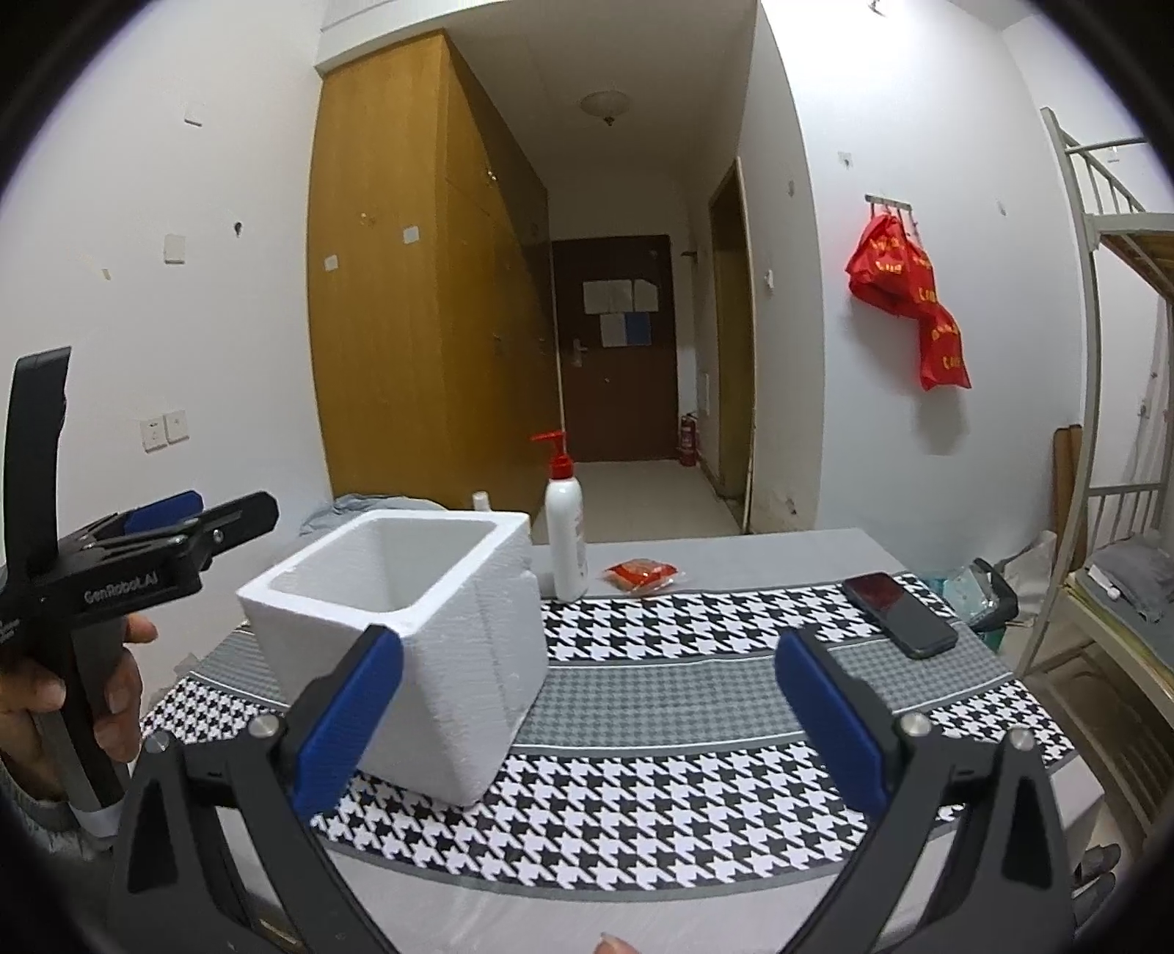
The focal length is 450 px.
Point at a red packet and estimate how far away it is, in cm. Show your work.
Position in the image: (644, 574)
Edges: (604, 575), (675, 575)
Apparent size = 675 − 604 = 71 px
Actual size ≈ 9.3 cm
Depth = focal length × actual size ÷ apparent size = 450 × 9.3 ÷ 71 = 58.9 cm
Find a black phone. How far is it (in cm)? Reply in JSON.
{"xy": [899, 613], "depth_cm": 40.6}
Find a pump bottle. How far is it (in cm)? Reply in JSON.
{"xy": [566, 540], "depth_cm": 50.7}
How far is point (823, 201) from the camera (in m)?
1.06
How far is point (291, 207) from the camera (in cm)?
117.5
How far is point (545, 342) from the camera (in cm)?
333.4
